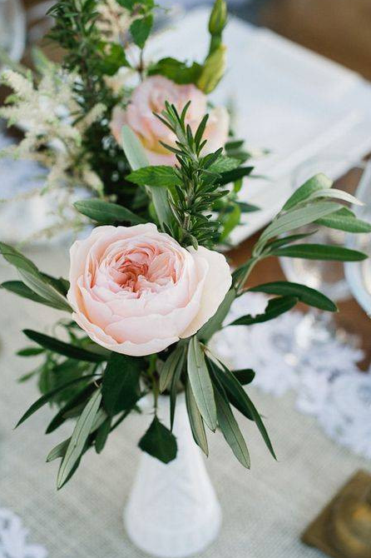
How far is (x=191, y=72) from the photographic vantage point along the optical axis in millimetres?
703

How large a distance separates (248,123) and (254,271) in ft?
0.82

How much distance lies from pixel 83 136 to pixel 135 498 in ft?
1.07

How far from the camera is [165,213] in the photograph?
591 mm

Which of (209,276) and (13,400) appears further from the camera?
(13,400)

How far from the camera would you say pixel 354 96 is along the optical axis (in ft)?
4.02

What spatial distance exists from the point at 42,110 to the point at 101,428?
267 millimetres

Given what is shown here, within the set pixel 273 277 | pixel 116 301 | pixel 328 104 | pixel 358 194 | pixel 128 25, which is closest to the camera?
pixel 116 301

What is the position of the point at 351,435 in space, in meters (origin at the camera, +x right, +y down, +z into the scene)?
(0.17, 0.16, 0.87)

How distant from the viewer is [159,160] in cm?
67

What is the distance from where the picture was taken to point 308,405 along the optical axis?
35.2 inches

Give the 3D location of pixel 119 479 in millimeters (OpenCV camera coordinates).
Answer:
(-65, 197, 839)

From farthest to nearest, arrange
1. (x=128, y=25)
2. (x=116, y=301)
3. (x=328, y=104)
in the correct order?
1. (x=328, y=104)
2. (x=128, y=25)
3. (x=116, y=301)

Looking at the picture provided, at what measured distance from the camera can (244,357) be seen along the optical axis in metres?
0.95

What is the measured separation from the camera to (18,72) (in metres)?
0.77

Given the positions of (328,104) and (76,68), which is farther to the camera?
(328,104)

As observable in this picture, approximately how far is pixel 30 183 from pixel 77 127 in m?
0.45

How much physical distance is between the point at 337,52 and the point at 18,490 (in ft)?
2.90

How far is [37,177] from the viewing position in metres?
0.79

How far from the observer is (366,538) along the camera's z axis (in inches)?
29.6

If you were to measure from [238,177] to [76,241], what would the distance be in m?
0.17

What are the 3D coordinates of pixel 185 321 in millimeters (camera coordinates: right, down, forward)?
(0, 25, 511)
